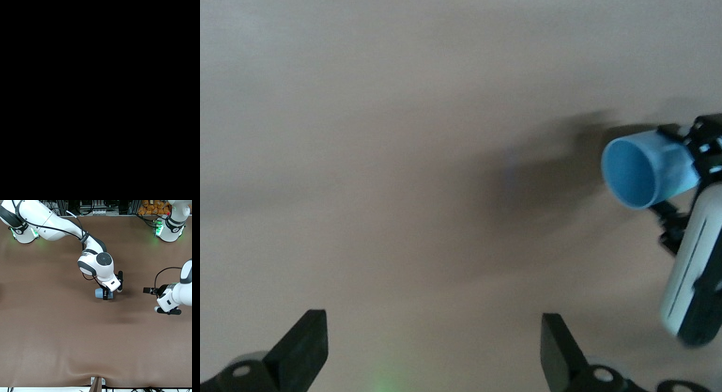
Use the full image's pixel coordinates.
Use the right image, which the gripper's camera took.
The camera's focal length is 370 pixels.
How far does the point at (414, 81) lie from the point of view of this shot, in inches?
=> 14.2in.
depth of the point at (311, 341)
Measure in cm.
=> 13.4cm.
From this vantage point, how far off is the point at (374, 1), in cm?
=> 32.4cm.
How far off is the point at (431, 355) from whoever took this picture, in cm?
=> 53.7cm.
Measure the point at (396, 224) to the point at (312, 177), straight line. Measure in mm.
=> 107mm.
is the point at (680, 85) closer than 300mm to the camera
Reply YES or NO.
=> NO.
